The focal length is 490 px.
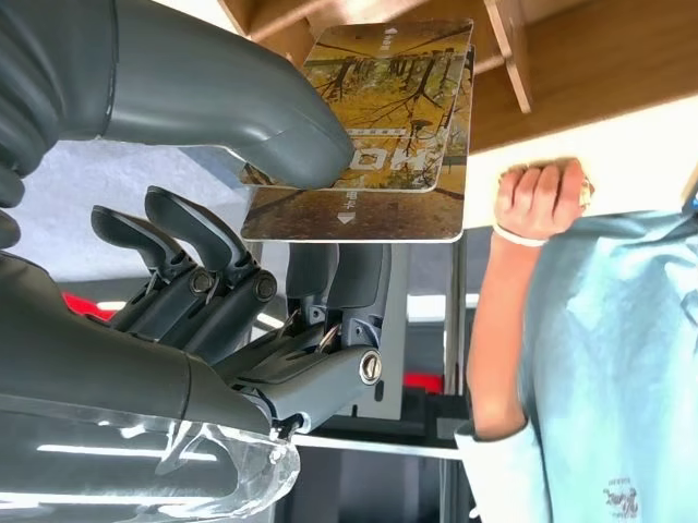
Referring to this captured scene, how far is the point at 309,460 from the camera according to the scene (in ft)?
10.115

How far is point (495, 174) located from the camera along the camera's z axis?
490 mm

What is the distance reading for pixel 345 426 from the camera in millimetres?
990

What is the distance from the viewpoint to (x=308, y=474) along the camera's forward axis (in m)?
3.070

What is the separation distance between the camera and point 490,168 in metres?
0.478

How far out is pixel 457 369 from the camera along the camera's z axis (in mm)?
1362

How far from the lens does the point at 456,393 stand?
1.311m
